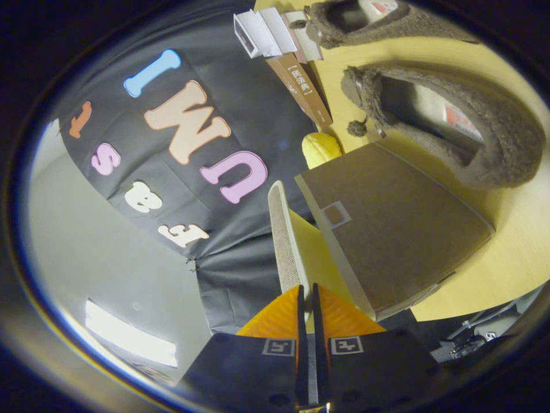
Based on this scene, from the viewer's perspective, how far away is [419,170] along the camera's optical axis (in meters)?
0.192

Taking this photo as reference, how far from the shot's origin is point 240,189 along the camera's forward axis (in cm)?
108.9

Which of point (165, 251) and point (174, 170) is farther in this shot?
point (165, 251)

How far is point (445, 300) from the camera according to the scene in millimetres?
227

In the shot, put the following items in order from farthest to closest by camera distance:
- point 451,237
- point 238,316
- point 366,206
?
point 238,316
point 366,206
point 451,237

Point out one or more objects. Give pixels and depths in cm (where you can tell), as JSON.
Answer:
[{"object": "wooden table", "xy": [515, 258]}, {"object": "storage box", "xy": [395, 229], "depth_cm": 15.0}, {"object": "brown book", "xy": [301, 86], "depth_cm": 36.4}]

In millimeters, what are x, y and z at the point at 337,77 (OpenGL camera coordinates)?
(109, 308, -284)

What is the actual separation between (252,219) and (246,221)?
5.0 cm

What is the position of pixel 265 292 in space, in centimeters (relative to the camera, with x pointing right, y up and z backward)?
(-8.3, -63.1, -110.5)

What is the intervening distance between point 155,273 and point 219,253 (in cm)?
60.9

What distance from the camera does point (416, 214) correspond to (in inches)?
5.92

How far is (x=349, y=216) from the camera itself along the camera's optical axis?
0.189 metres

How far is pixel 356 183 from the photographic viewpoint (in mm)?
224

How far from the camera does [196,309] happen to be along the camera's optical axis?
49.00 inches

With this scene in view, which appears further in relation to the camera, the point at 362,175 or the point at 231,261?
the point at 231,261

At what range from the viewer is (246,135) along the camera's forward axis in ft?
2.829

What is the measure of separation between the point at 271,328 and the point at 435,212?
7.43 inches

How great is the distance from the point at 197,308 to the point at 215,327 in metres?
0.267
